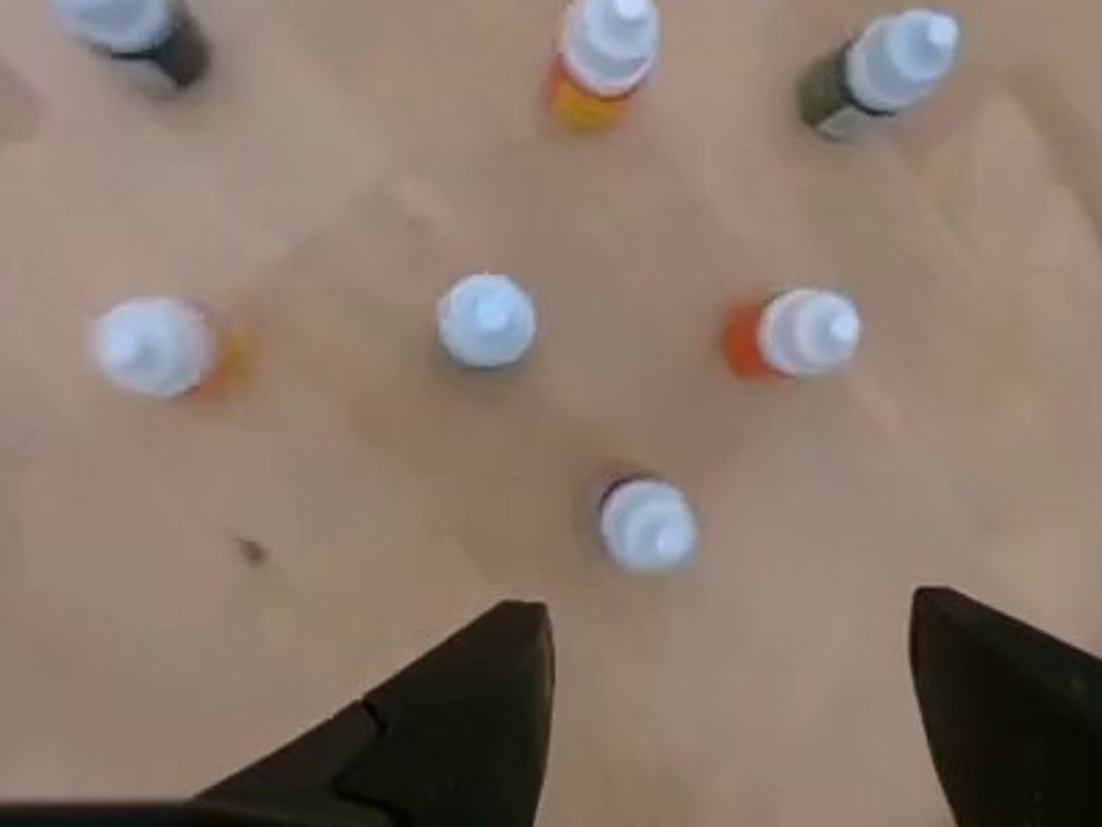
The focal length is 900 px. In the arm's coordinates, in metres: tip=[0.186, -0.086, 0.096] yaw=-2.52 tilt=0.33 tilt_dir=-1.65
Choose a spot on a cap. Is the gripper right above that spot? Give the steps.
Cap: at (648, 517)
Where the gripper would land: (625, 525)
Error right in the image ~ 0.005 m
Error up in the image ~ 0.002 m
Image right, in the arm's axes = (cos(yaw), sin(yaw)) = (cos(-2.52), sin(-2.52)) = (-0.813, -0.582)
Image up, in the arm's axes = (-sin(yaw), cos(yaw)) = (0.582, -0.813)
Move = error right * image right + error up * image up = 0.005 * (-0.813, -0.582) + 0.002 * (0.582, -0.813) = (-0.003, -0.005) m
New position = tip + move = (0.186, -0.086) + (-0.003, -0.005) = (0.183, -0.091) m
Length of the move = sqrt((-0.003)**2 + (-0.005)**2) = 0.006 m
Lined up (within 0.02 m)? 0.006 < 0.02, so yes
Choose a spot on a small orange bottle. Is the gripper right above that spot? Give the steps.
Small orange bottle: at (603, 62)
Where the gripper would land: (625, 525)
Error right in the image ~ -0.004 m
Error up in the image ~ 0.088 m
Image right, in the arm's axes = (cos(yaw), sin(yaw)) = (cos(-2.52), sin(-2.52)) = (-0.813, -0.582)
Image up, in the arm's axes = (-sin(yaw), cos(yaw)) = (0.582, -0.813)
Move = error right * image right + error up * image up = -0.004 * (-0.813, -0.582) + 0.088 * (0.582, -0.813) = (0.054, -0.069) m
New position = tip + move = (0.186, -0.086) + (0.054, -0.069) = (0.240, -0.155) m
Length of the move = sqrt(0.054**2 + (-0.069)**2) = 0.088 m
Lined up (within 0.02 m)? 0.088 >= 0.02, so no
